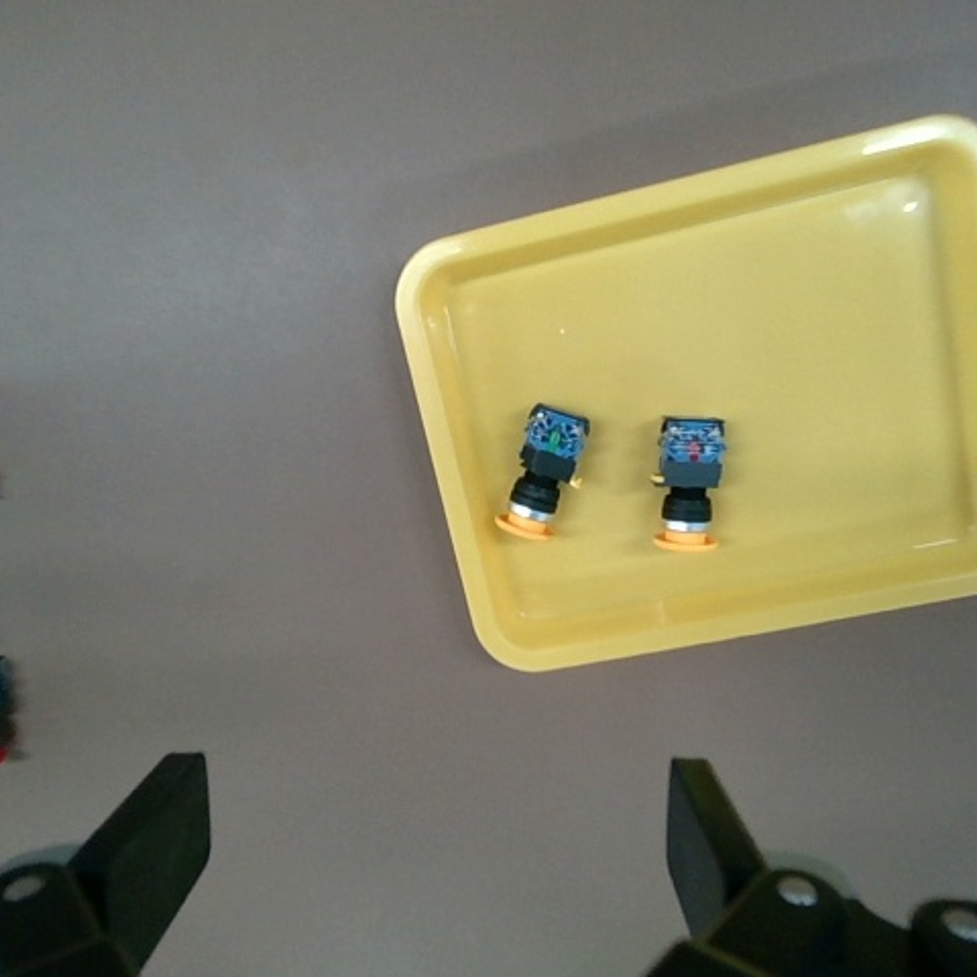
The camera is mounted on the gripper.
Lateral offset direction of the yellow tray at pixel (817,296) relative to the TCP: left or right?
Right.

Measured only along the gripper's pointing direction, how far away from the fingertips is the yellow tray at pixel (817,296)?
Approximately 306 mm.

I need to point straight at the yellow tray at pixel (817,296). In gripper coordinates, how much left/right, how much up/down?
197 mm to the right, 138 mm up.

